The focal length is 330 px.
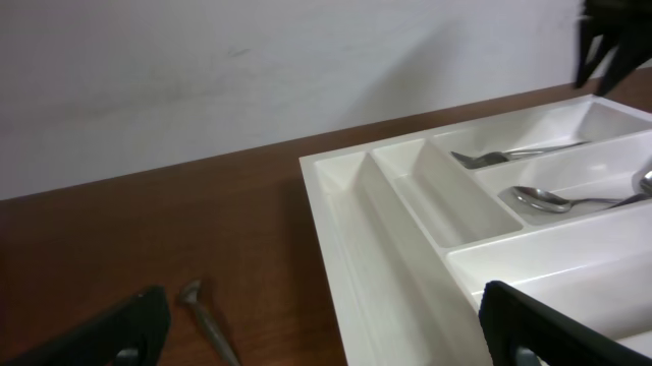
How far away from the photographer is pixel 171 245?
404mm

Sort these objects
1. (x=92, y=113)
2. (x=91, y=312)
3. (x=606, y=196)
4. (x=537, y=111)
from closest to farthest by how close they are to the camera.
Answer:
1. (x=91, y=312)
2. (x=606, y=196)
3. (x=537, y=111)
4. (x=92, y=113)

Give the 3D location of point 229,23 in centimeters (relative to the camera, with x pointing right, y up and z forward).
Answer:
(-15.3, 25.1, 51.5)

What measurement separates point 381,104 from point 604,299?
0.448m

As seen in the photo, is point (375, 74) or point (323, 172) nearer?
point (323, 172)

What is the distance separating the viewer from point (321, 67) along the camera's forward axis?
1.873 feet

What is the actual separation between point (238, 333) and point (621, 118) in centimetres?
52.1

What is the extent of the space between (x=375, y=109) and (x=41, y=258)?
0.552 meters

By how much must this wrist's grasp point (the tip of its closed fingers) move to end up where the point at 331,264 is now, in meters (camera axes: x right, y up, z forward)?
(0.005, -0.033, 0.178)

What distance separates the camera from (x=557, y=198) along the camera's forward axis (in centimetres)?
36.0

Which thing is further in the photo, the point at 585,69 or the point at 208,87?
the point at 208,87

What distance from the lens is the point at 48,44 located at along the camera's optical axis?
479mm

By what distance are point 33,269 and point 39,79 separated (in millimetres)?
290

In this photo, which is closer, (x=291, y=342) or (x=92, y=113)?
(x=291, y=342)

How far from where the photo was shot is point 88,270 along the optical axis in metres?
0.385

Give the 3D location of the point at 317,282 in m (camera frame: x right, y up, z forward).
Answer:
(-0.010, -0.096, 0.323)

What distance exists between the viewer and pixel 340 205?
42.2cm

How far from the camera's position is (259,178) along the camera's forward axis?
0.513 m

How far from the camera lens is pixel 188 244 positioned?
401 millimetres

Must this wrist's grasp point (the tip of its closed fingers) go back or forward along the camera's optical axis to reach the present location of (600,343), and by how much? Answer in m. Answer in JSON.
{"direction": "back", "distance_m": 0.036}

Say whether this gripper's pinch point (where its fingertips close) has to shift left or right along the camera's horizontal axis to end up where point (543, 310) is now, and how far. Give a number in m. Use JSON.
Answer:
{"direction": "right", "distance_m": 0.049}

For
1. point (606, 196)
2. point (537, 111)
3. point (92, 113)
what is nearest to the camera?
point (606, 196)

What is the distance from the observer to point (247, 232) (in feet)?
1.331

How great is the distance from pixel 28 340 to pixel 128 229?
161mm

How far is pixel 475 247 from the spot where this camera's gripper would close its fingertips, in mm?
210

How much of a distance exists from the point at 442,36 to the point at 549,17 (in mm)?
208

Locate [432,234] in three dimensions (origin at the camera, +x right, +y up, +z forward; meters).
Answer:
(0.113, -0.054, 0.355)
